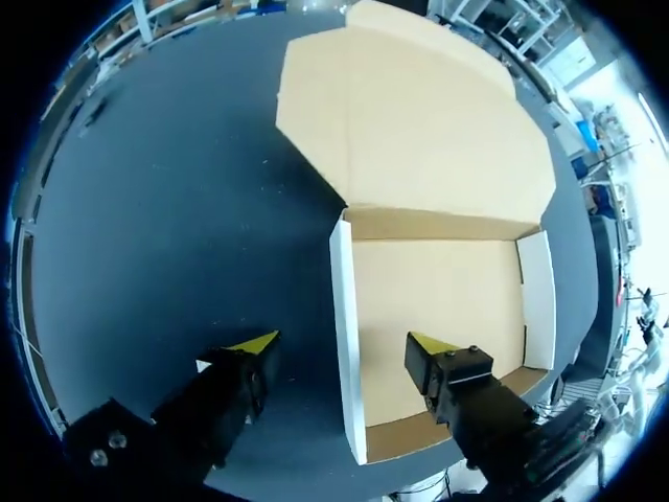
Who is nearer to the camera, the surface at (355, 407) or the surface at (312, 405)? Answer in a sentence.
The nearer one is the surface at (355, 407).
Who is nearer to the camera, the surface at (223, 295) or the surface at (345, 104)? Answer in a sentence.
The nearer one is the surface at (345, 104).
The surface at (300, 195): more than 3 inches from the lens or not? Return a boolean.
True
